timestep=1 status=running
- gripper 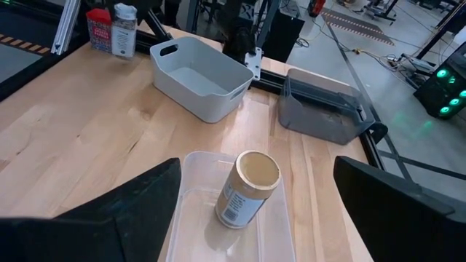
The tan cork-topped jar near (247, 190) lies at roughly 11 inches from the camera.
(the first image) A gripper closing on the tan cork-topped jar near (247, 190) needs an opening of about 2 inches.
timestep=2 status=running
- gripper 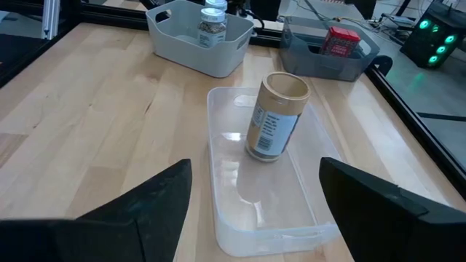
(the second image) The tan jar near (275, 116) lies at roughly 11 inches from the camera.
